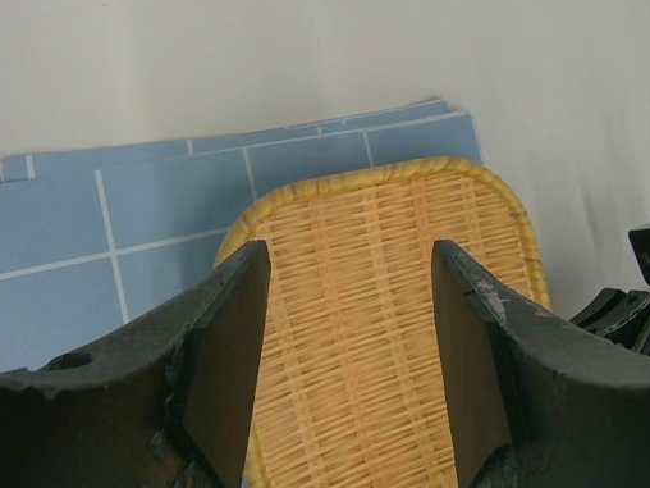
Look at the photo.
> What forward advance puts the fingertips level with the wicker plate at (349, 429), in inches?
0.5 in.
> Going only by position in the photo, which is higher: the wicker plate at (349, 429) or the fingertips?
The fingertips.
